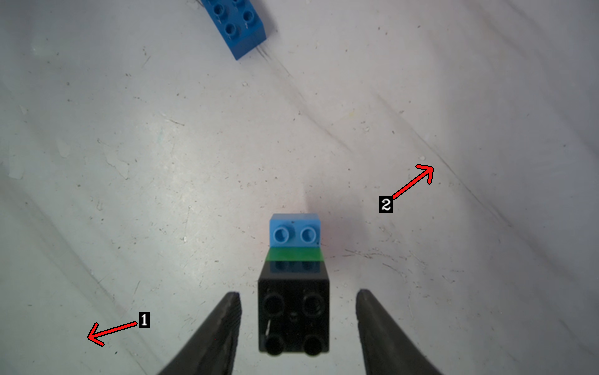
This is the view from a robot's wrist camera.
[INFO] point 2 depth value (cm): 18.5
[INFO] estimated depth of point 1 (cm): 19.3
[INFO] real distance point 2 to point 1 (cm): 34.1
